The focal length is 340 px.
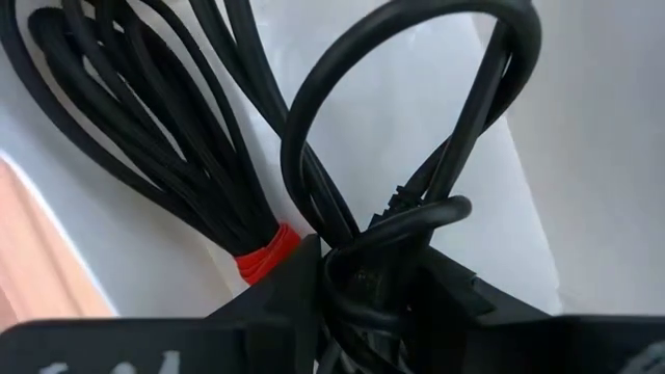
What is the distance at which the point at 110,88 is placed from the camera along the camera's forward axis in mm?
105

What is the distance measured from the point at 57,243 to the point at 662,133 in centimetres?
23.4

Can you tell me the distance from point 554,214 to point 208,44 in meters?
0.149

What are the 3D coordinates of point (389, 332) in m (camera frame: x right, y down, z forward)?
(0.015, 0.035, 0.081)

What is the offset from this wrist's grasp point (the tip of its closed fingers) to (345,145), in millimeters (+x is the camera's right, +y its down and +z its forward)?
(-4, -35, 20)

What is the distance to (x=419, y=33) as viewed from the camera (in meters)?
0.123

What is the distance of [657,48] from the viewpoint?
0.123 meters

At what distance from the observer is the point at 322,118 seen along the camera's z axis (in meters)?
0.128

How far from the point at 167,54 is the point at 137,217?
6.2 cm

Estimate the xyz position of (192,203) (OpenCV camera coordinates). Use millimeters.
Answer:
(-44, 5, 111)

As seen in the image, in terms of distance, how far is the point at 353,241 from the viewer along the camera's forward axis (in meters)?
0.088

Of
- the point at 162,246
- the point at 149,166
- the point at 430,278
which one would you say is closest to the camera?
the point at 430,278

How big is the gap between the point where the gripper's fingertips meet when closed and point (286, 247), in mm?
25

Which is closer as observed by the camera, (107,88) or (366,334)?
(366,334)

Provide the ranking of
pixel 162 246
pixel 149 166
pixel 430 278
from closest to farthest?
pixel 430 278 < pixel 149 166 < pixel 162 246

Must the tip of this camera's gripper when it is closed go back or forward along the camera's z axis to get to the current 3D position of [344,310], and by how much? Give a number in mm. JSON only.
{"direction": "back", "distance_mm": 25}

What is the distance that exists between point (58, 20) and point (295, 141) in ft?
0.315

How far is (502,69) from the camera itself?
0.235 ft

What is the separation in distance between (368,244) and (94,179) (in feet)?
0.355

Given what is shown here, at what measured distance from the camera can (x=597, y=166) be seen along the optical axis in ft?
0.439

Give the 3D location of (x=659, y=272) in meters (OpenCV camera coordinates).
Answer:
(0.138, 0.035, 0.140)

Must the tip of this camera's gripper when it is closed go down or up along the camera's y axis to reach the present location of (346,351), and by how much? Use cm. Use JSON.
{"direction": "down", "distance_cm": 2.4}

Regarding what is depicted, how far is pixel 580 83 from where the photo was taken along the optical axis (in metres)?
0.128

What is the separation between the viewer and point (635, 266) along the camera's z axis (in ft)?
0.458

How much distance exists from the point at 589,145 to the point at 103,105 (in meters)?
0.177

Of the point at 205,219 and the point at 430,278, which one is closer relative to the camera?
the point at 430,278

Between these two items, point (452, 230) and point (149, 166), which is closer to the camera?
point (149, 166)
